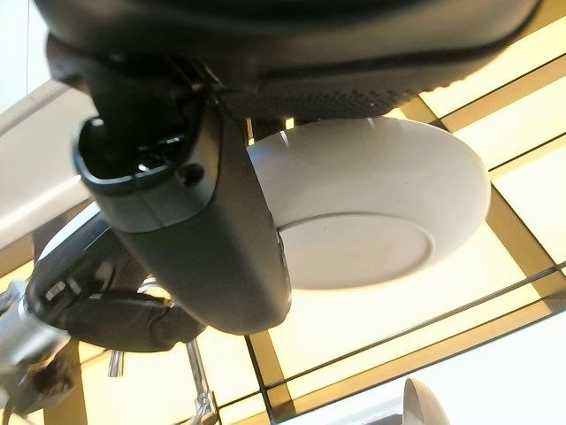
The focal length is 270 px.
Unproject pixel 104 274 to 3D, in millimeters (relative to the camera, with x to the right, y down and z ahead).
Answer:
(-128, 41, 193)

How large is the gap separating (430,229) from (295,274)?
0.068m

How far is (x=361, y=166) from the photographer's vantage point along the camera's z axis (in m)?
0.106

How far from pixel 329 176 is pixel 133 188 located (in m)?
0.073

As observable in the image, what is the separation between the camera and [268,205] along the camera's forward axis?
0.315 feet

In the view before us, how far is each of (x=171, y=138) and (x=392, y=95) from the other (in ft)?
0.169

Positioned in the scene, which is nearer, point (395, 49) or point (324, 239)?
point (395, 49)

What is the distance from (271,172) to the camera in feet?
0.342

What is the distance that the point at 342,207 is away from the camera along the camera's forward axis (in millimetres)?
110

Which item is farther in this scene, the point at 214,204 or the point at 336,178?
the point at 336,178

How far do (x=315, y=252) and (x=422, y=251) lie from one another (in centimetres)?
5.7

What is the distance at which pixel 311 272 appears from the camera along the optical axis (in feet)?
0.470

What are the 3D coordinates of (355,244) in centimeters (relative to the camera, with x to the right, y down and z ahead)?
(3.7, 1.3, 13.3)

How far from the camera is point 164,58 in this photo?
1.90 inches

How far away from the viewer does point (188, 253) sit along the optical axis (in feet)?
0.212

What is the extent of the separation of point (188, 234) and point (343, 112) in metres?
0.054

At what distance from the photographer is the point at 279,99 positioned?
2.45 inches

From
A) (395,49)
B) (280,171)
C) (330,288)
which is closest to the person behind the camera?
(395,49)

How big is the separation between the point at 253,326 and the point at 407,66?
91 millimetres

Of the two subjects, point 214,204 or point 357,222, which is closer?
point 214,204

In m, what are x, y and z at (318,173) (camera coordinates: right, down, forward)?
(0.015, -0.018, 0.106)

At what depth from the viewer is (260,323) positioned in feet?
0.324

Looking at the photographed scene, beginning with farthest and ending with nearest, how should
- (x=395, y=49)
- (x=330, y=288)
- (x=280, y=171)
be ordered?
(x=330, y=288) > (x=280, y=171) > (x=395, y=49)
